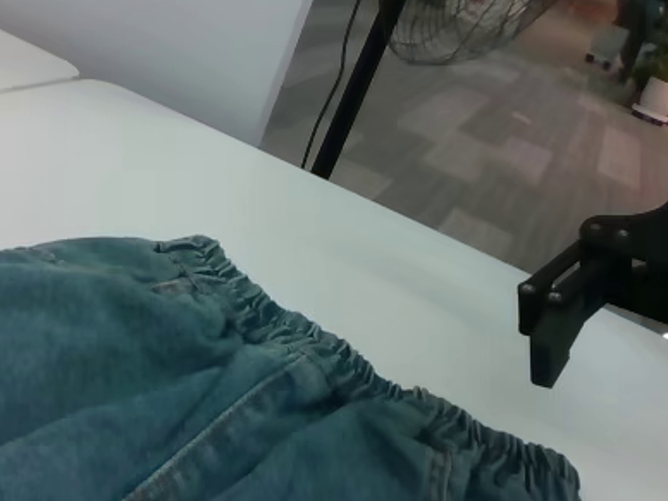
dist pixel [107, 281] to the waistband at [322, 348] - 103mm
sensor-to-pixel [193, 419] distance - 384mm
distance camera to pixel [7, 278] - 397mm
